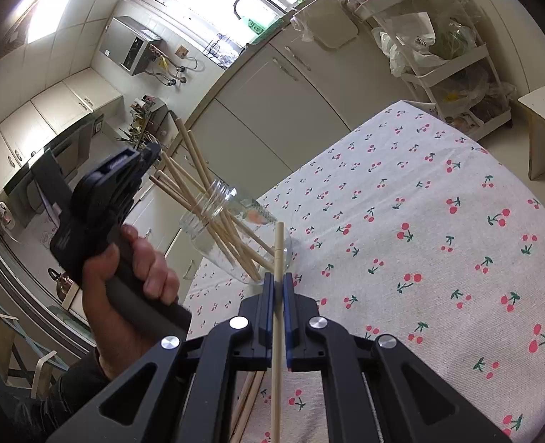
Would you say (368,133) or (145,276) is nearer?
(145,276)

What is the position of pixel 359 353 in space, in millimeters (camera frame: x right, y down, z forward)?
(31, 48, 65)

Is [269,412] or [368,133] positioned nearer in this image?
[269,412]

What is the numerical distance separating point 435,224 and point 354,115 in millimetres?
877

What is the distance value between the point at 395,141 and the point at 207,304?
358 millimetres

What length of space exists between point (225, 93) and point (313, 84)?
1.325 ft

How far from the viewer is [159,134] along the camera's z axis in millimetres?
1583

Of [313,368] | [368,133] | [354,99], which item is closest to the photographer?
[313,368]

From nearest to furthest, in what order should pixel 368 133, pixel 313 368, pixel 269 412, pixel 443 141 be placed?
pixel 313 368 → pixel 269 412 → pixel 443 141 → pixel 368 133

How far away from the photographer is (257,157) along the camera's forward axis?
1.12 metres

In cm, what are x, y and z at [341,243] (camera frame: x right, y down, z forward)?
(6.5, 2.0, 20.0)

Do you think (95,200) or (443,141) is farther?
(443,141)

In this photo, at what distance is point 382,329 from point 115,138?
2.34m

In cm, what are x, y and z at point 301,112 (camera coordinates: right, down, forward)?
(12.6, -48.7, 88.7)

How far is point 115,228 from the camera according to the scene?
16.2cm

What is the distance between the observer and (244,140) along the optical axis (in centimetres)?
105.6

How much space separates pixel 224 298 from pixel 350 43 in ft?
3.02

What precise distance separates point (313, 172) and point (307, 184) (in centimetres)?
2.7

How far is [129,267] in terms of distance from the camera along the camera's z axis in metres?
0.15

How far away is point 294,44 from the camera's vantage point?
661mm

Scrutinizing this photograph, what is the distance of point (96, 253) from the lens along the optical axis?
0.14 metres

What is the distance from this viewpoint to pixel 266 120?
0.96 metres

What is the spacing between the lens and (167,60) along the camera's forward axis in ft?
3.90
